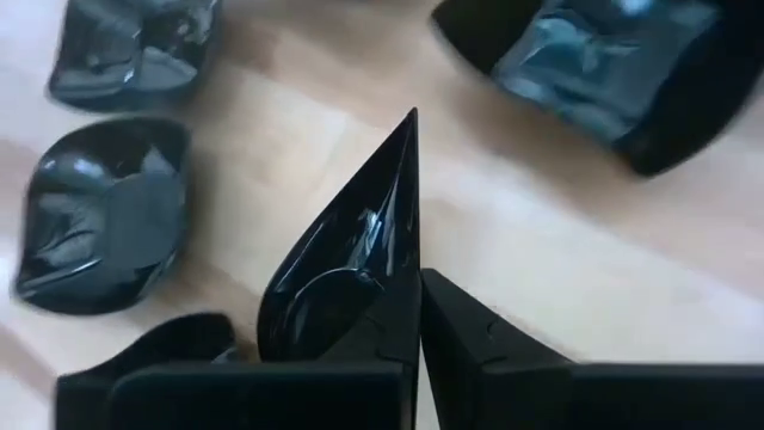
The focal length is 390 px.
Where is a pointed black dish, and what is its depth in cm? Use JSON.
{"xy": [108, 185], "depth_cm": 16.8}
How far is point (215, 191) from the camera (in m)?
0.18
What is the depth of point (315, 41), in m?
0.17
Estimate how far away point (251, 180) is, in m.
0.17
